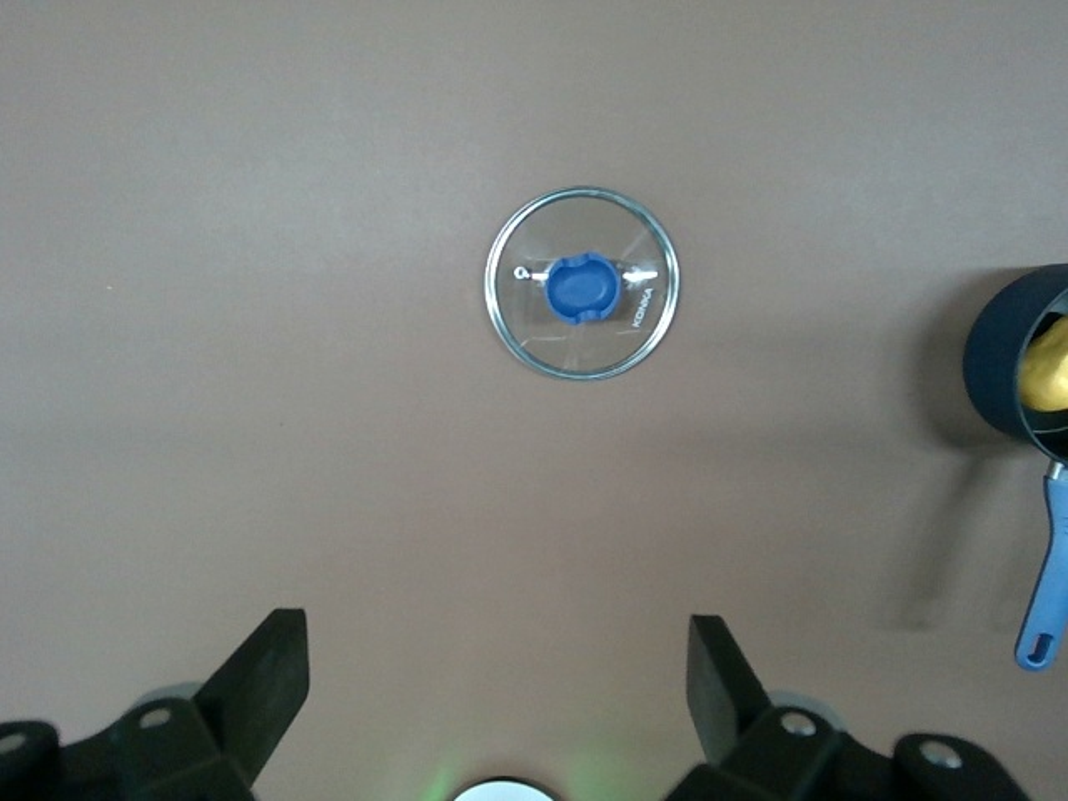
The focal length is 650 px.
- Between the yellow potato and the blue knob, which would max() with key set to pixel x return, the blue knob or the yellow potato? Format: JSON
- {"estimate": "the yellow potato"}
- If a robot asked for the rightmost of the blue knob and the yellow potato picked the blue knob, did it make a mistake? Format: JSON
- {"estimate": "yes"}
